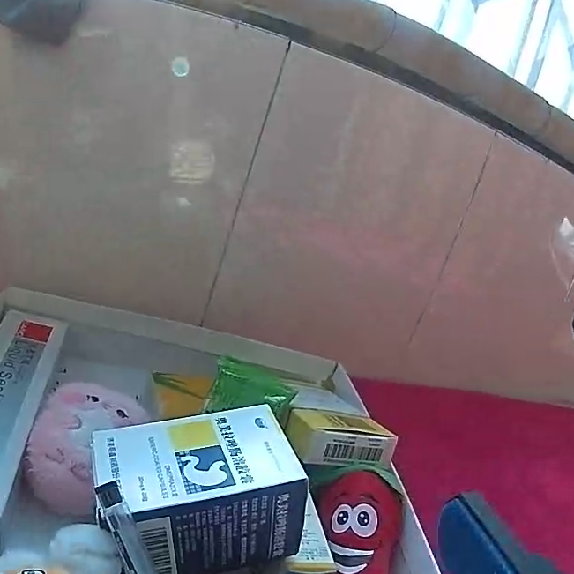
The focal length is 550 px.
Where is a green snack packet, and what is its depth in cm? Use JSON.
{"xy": [244, 384], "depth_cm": 30.8}
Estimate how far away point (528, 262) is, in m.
0.463
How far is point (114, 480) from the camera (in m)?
0.185
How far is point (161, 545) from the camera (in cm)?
19.6
